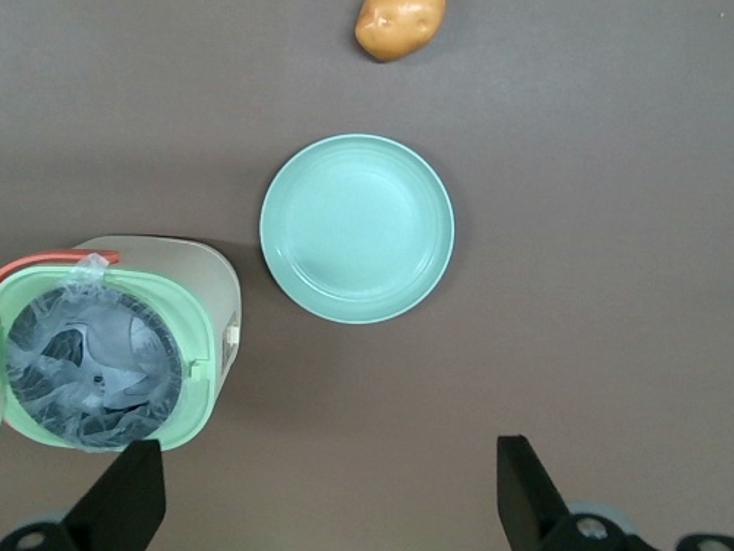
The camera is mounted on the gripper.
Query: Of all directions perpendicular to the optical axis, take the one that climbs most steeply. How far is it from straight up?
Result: 74°
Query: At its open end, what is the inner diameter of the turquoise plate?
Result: 19 centimetres
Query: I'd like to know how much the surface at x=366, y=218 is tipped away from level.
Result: 1°
